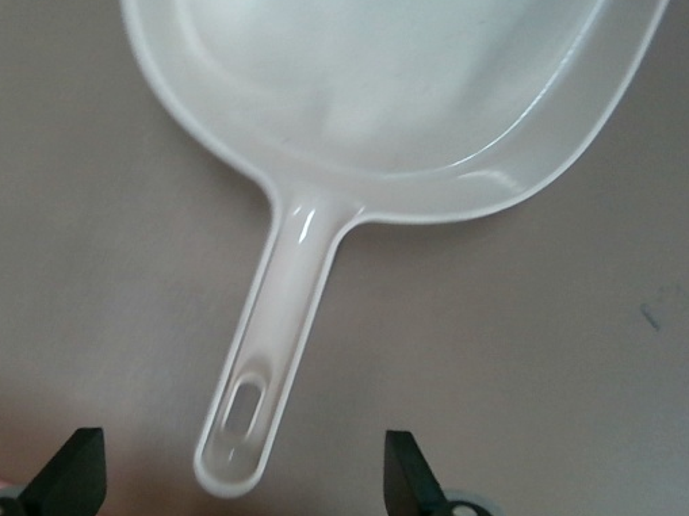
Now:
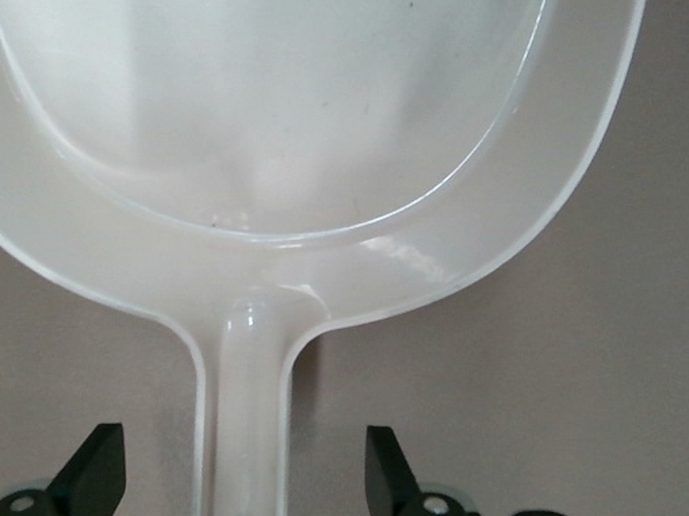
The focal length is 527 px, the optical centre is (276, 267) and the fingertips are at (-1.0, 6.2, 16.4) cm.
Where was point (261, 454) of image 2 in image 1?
[293, 306]
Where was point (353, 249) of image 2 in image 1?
[390, 185]
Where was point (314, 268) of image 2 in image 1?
[360, 187]
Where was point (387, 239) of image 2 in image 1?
[415, 187]
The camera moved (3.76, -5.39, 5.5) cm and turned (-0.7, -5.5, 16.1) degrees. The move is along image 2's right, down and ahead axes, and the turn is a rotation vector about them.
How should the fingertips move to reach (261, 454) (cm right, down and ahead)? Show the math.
In image 1: (293, 306)
Lens distortion: small
With the camera's turn undone = (293, 306) rotated by (0.7, 5.5, -16.1) degrees = (353, 287)
Disparity in y = 287 - 454 = -167 px
Pixels from centre = 287 - 267 = 20 px
Depth = (focal length * move down - pixels from centre * move ahead) / disparity = (527 * (-5.39) - 20 * 5.5) / (-167) = (-2840.53 - 110) / (-167) = -2950.53 / (-167) = 17.7 cm
Right of the camera = (x - centre x) * depth / focal length = (261 - 276) * 17.7 / 527 = -0.5 cm
Down from the camera = (y - centre y) * depth / focal length = (454 - 267) * 17.7 / 527 = 6.3 cm
Offset = (right, down, depth) - fingertips = (-0.5, 6.3, 17.7) - (-1.0, 6.2, 16.4) = (0.5, 0.1, 1.3) cm
If I closed now, would that point be between the fingertips? maybe
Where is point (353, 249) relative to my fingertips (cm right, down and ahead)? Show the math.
In image 1: (390, 185)
Lens distortion: small
With the camera's turn undone = (390, 185) rotated by (0.7, 5.5, -16.1) degrees = (415, 140)
Disparity in y = 140 - 249 = -109 px
Pixels from centre = 140 - 267 = -127 px
Depth = (focal length * move down - pixels from centre * move ahead) / disparity = (527 * (-5.39) - (-127) * 5.5) / (-109) = (-2840.53 - (-698.5)) / (-109) = -2142.03 / (-109) = 19.7 cm
Right of the camera = (x - centre x) * depth / focal length = (353 - 276) * 19.7 / 527 = 2.9 cm
Down from the camera = (y - centre y) * depth / focal length = (249 - 267) * 19.7 / 527 = -0.7 cm
Offset = (right, down, depth) - fingertips = (2.9, -0.7, 19.7) - (-1.0, 6.2, 16.4) = (3.9, -6.9, 3.3) cm
If I closed now, would that point be between the fingertips? no
